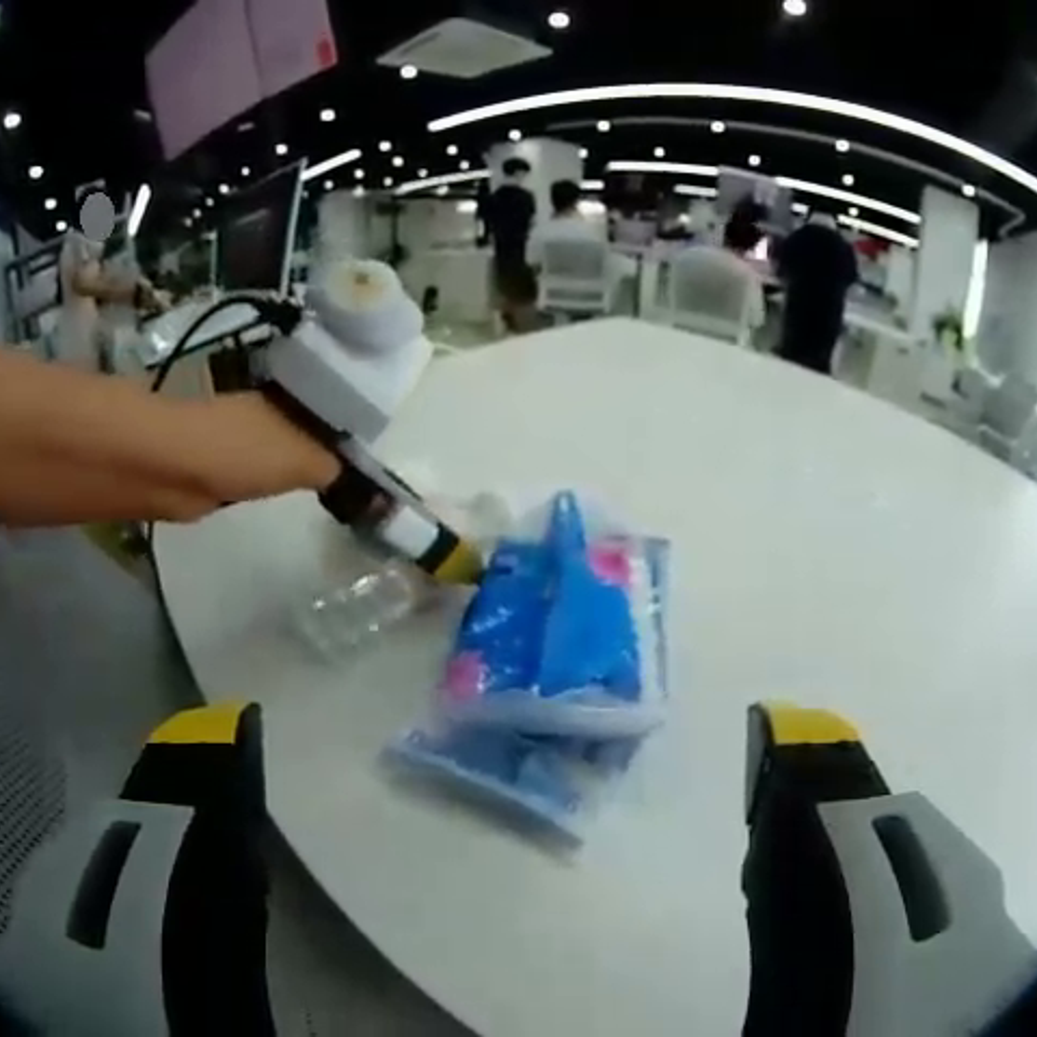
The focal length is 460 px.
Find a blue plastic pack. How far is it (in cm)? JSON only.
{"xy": [560, 638], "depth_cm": 20.3}
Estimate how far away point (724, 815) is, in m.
0.174
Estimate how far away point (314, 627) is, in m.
0.287
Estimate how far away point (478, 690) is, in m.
0.203
